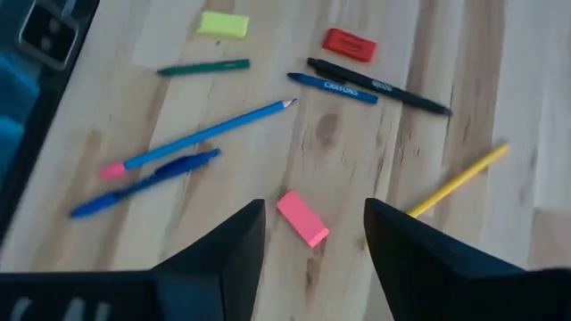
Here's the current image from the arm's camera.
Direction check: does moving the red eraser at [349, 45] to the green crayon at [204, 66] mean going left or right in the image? left
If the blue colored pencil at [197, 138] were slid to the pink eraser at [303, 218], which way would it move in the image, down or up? down
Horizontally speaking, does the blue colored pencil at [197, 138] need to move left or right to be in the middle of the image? right
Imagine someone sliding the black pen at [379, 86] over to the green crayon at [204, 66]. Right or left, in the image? left
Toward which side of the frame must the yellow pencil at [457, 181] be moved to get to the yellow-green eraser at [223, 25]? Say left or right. left
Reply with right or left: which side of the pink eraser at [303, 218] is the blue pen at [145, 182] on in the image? left
